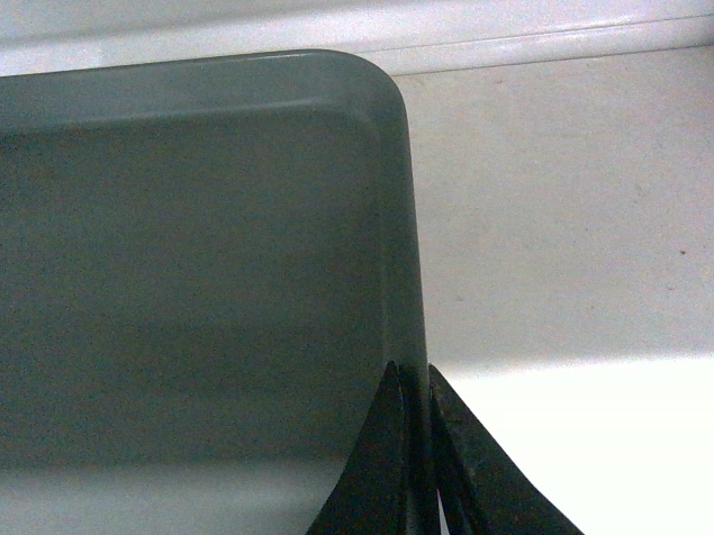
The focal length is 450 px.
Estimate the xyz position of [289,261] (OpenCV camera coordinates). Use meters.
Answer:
(-0.018, -0.002, 0.124)

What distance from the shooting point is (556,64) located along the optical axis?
1.002 ft

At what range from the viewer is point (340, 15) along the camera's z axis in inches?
11.12

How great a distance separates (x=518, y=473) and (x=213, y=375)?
0.239 ft

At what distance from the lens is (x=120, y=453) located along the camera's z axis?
0.102 m

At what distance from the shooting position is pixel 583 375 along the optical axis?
193 millimetres

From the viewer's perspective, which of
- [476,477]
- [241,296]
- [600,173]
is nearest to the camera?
[476,477]

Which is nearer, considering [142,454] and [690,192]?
[142,454]

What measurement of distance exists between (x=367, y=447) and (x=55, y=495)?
3.07 inches

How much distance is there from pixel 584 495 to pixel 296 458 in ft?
0.426

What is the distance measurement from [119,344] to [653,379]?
204 millimetres

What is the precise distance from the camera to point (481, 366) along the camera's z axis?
0.661 feet

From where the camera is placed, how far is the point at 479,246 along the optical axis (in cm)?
23.6

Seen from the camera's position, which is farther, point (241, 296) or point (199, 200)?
point (199, 200)

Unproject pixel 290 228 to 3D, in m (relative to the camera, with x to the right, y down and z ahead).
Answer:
(-0.019, -0.011, 0.130)

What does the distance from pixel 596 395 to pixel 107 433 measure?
181 millimetres

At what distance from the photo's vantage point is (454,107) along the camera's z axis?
29.6 centimetres

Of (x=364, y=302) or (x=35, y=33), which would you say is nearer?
(x=364, y=302)

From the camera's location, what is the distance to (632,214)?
0.236 metres

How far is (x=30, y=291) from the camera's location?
0.423 feet

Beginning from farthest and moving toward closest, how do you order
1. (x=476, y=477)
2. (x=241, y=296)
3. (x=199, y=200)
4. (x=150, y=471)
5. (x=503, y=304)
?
(x=503, y=304) > (x=199, y=200) > (x=241, y=296) > (x=150, y=471) > (x=476, y=477)

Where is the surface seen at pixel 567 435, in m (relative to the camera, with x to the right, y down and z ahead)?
(0.086, 0.069, 0.181)
